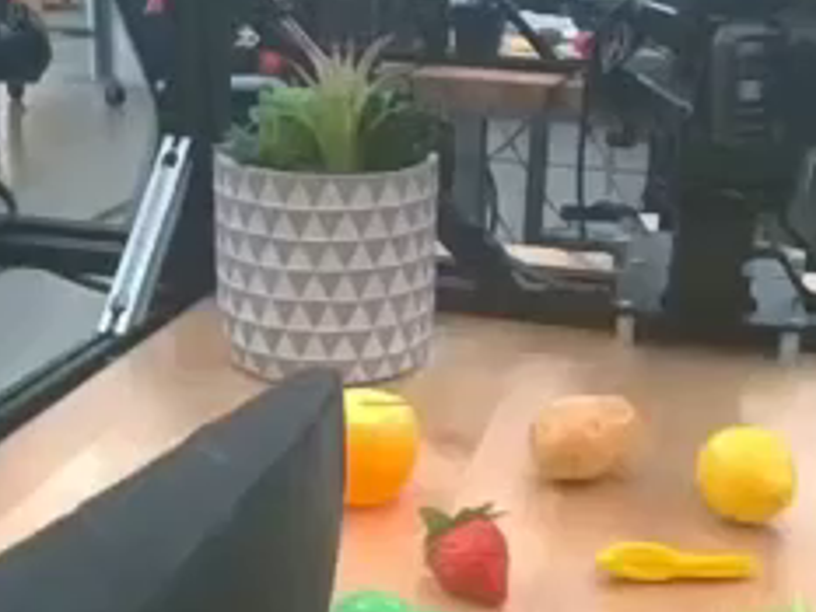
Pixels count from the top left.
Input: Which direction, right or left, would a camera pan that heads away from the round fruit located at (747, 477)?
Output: left
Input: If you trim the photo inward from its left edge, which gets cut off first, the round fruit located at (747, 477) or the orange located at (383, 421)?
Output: the orange
